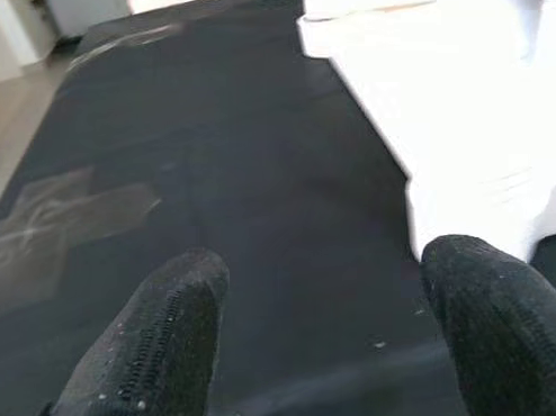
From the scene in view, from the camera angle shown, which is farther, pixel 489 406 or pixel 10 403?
pixel 10 403

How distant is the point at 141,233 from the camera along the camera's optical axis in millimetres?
330

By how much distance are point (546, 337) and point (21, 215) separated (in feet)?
1.34

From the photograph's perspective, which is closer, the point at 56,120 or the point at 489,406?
the point at 489,406

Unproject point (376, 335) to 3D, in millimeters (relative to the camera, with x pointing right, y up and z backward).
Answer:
(48, -63, -225)

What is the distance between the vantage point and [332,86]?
46.3 centimetres

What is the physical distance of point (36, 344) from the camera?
0.895ft

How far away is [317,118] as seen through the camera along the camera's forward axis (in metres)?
0.41

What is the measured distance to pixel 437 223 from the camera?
0.23m

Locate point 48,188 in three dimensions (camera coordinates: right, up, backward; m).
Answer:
(-0.200, 0.017, -0.411)

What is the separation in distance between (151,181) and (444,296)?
1.071 feet

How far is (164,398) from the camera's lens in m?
0.07

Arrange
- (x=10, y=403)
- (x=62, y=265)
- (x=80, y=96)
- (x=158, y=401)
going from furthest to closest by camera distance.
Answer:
(x=80, y=96) → (x=62, y=265) → (x=10, y=403) → (x=158, y=401)

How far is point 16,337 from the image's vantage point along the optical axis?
28.0 centimetres

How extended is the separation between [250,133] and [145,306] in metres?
0.35

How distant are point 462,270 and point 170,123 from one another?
41.8 cm

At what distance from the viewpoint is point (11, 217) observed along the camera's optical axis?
38.7cm

